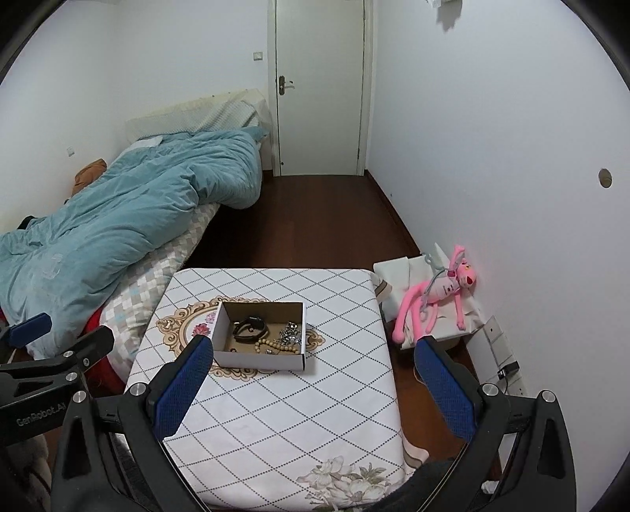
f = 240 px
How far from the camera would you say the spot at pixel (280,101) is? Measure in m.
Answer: 1.830 m
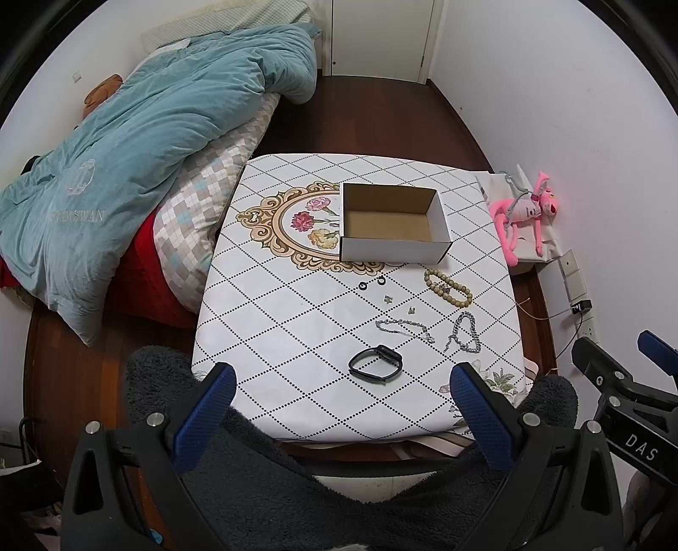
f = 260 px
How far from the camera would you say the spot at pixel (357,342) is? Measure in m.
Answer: 0.381 m
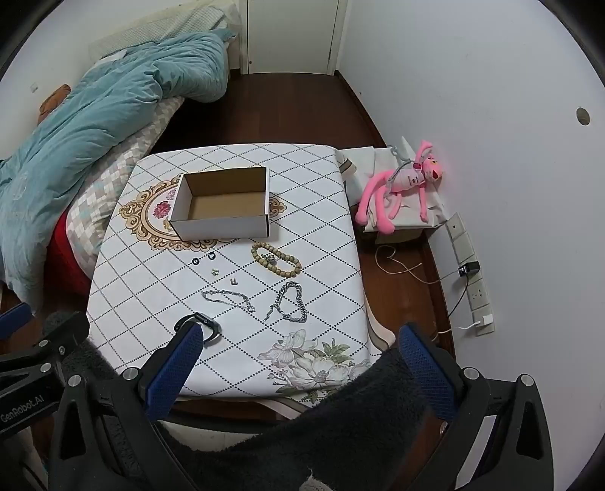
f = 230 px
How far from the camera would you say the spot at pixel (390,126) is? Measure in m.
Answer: 1.082 m
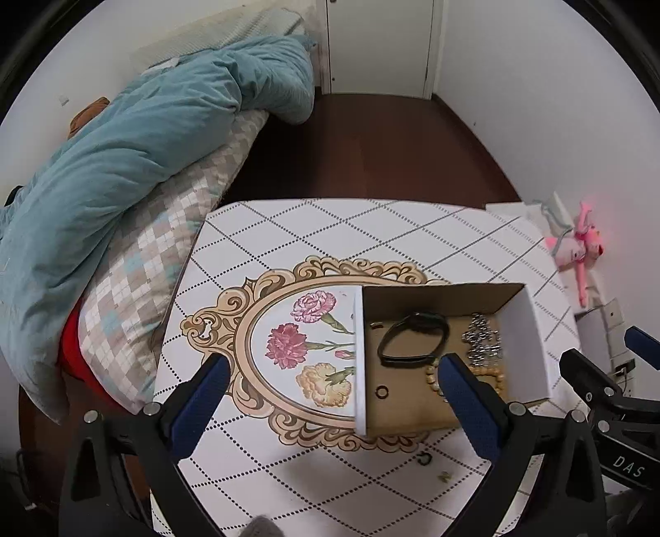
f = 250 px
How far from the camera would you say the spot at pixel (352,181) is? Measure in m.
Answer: 1.043 m
